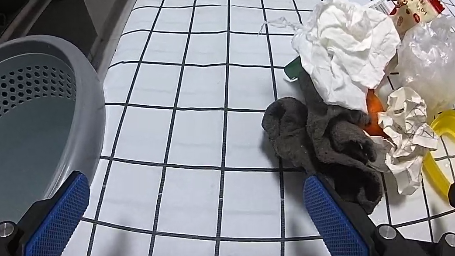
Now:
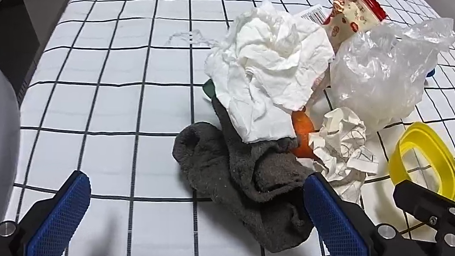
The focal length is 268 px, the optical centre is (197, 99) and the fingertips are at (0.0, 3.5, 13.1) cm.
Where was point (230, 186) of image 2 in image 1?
[309, 155]
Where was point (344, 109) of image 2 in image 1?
[407, 89]
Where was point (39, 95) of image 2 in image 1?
[123, 74]
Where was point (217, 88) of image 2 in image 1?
[303, 60]
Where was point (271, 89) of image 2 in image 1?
[350, 68]
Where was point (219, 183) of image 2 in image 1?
[301, 150]
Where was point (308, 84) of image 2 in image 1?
[380, 67]
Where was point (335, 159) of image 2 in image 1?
[401, 136]
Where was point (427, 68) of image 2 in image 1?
out of view
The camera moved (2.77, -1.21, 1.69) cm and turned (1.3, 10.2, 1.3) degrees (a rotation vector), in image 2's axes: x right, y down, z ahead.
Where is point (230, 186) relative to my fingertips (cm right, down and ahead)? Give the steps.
Same point in image 1: (309, 155)
Lens distortion: too large to triangulate
Depth by eye ≈ 13.1 cm
Right of the camera ≈ 1.7 cm
Down from the camera ≈ 4.4 cm
From the fingertips = (right, down, depth) - fingertips = (1.7, 4.4, 13.1) - (0.0, 3.5, 13.1) = (1.7, 0.9, 0.0) cm
If I closed now, would that point be between the fingertips? yes
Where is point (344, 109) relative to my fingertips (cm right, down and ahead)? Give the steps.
Same point in image 1: (407, 89)
Lens distortion: too large to triangulate
Depth by eye ≈ 14.9 cm
Right of the camera ≈ 9.2 cm
Down from the camera ≈ 0.7 cm
From the fingertips = (right, down, depth) - fingertips = (9.2, 0.7, 14.9) - (0.0, 3.5, 13.1) = (9.2, -2.8, 1.8) cm
If I closed now, would that point be between the fingertips? no
